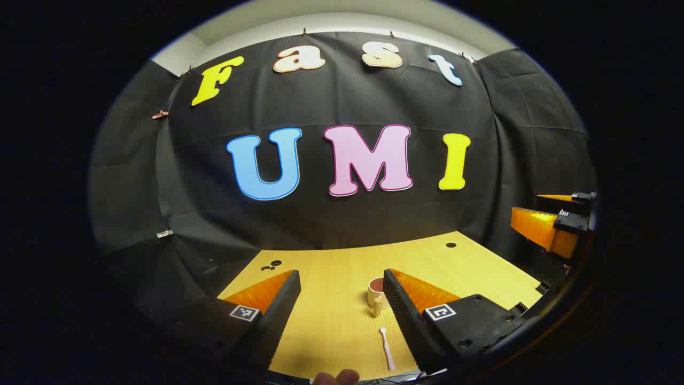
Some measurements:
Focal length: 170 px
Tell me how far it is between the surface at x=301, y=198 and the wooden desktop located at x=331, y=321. That's roughly 0.533 m.
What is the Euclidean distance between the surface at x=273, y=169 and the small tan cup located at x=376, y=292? 0.611 m
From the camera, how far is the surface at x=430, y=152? Depth: 0.654 m.
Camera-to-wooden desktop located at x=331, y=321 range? It's 0.352 m away.
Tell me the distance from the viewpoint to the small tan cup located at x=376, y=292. I'd estimate 0.358 m.
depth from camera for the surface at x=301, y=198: Approximately 0.698 m.
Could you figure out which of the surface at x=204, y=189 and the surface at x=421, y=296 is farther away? The surface at x=204, y=189 is further away.
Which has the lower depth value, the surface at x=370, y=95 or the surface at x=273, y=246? The surface at x=370, y=95 is closer.
